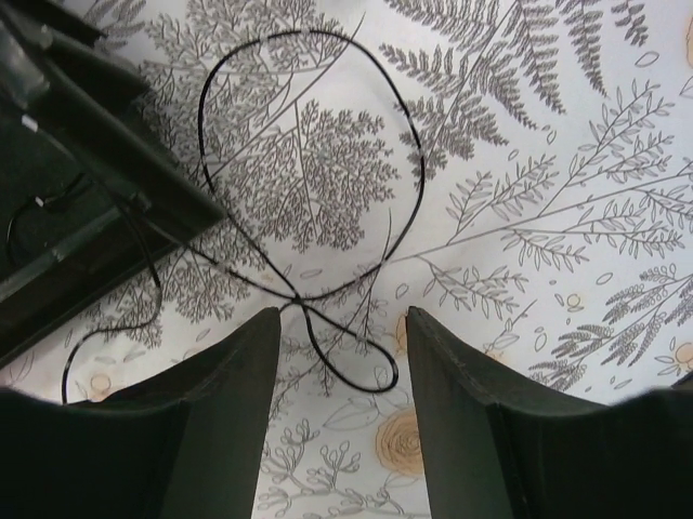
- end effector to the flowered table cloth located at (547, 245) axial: 42 millimeters
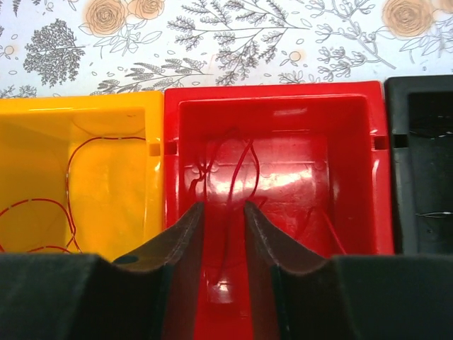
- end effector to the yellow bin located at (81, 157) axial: 81 millimeters
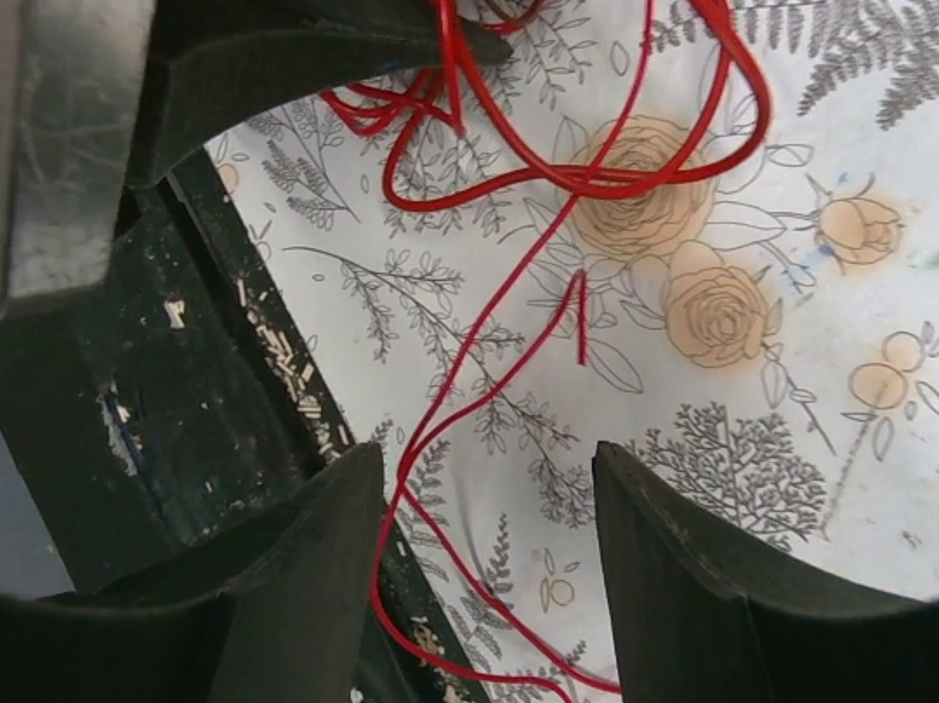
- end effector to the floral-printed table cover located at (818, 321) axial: 39 millimeters
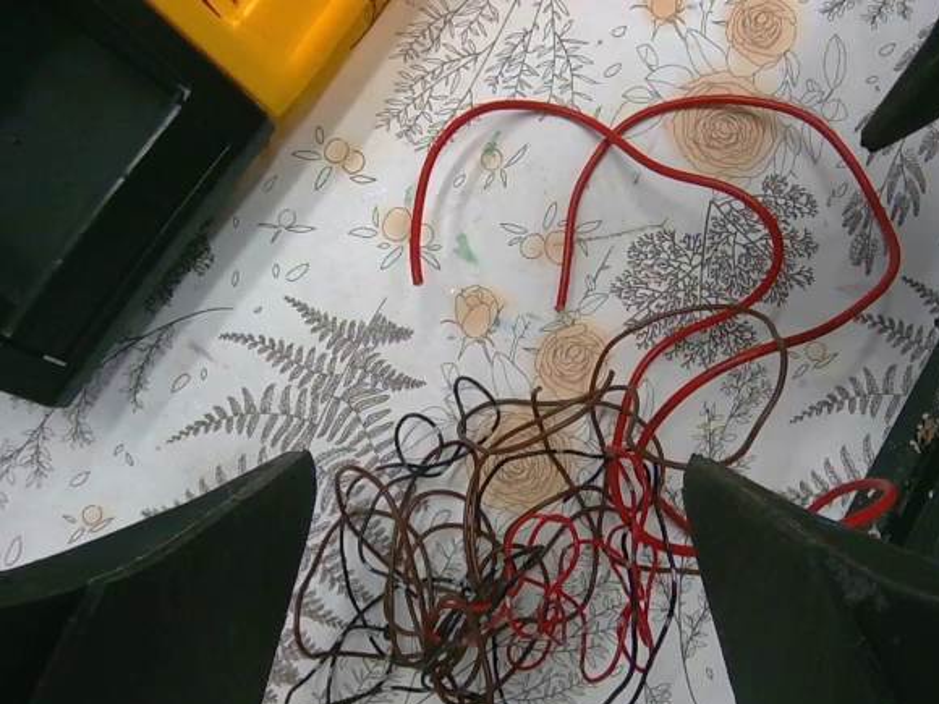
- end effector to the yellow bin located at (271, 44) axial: 129 millimeters
